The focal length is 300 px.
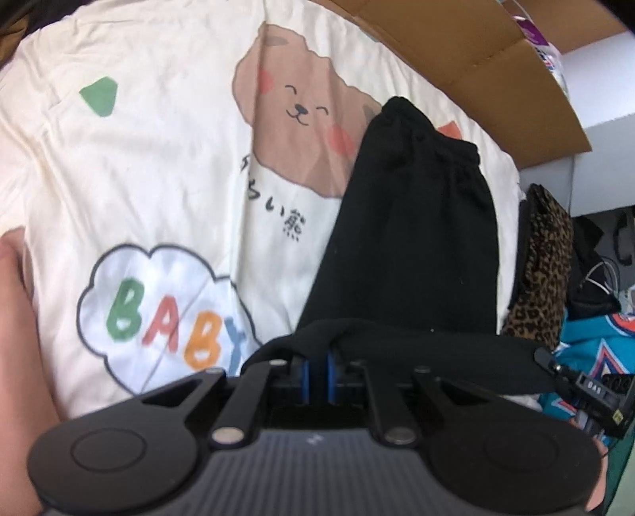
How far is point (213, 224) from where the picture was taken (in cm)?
22.4

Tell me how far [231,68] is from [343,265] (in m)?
0.24

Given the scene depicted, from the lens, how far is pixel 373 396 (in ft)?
0.24

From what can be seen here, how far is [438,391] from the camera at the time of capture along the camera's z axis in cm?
7.6

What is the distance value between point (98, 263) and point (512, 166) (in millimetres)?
639

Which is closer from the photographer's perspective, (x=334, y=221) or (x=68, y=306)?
(x=68, y=306)

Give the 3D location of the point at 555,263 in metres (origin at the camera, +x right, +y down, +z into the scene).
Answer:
(0.422, -0.021, 0.381)

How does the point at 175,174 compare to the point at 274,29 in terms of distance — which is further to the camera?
the point at 274,29

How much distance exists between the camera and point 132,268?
0.628 ft

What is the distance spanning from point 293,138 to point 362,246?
0.13 metres

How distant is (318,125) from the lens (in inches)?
11.18

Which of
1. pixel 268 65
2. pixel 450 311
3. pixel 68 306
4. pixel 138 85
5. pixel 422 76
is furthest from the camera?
pixel 422 76

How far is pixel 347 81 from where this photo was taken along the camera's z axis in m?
0.31

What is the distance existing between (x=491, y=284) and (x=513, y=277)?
0.11 metres

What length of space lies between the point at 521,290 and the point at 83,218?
23.01 inches

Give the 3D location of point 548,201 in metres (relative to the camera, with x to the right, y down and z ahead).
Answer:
(0.457, -0.145, 0.421)

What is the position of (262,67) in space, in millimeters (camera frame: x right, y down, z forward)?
(-59, -229, 256)

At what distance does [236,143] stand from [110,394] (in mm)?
240

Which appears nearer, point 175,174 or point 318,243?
point 175,174

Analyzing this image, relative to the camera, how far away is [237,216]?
9.21 inches

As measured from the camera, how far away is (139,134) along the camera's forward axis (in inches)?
7.75

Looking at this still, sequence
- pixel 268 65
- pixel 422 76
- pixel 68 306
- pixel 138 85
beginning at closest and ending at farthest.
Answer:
pixel 68 306, pixel 138 85, pixel 268 65, pixel 422 76

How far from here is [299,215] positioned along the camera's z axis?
0.870ft
